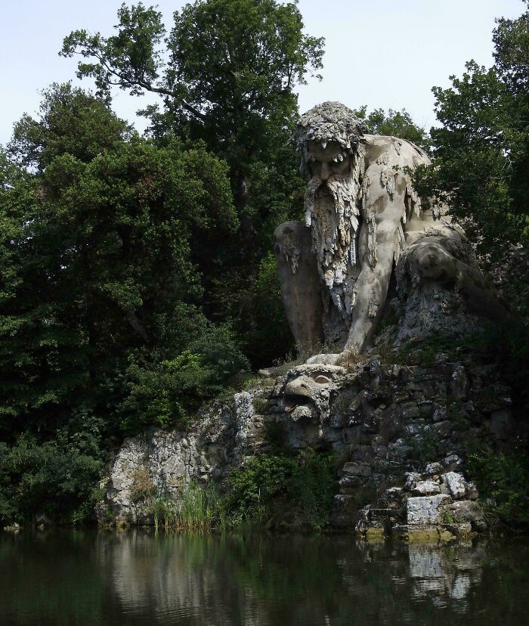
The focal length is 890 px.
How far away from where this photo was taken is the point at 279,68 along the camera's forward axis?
28953mm

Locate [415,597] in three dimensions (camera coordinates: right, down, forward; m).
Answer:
(1.36, 2.57, 8.09)

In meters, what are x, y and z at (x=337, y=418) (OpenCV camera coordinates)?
(1.24, 1.79, 15.21)

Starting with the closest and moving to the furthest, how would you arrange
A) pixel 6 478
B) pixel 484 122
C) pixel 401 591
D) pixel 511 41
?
pixel 401 591 → pixel 484 122 → pixel 6 478 → pixel 511 41

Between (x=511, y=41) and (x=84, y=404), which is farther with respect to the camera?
(x=511, y=41)

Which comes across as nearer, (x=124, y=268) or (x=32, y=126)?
(x=124, y=268)

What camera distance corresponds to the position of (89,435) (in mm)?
20875

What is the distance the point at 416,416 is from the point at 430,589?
568 centimetres

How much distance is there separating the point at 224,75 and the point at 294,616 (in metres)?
23.5

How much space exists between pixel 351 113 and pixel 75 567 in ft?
33.7

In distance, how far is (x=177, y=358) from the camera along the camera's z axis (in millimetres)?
20781

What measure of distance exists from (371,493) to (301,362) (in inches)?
166

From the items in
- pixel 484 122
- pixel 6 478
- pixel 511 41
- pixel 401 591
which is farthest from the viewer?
pixel 511 41

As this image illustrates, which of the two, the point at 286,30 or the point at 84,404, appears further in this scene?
the point at 286,30

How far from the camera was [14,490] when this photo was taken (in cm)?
2092

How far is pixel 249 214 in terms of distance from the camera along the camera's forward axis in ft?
91.0

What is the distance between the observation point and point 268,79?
2903 centimetres

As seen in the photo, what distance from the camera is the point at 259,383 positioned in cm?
1802

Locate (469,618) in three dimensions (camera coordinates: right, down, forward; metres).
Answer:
(1.65, 2.45, 7.19)

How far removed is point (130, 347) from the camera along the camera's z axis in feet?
76.2

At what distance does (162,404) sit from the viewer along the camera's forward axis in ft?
64.3

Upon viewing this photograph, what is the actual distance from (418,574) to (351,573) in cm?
79

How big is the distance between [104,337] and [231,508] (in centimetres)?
902
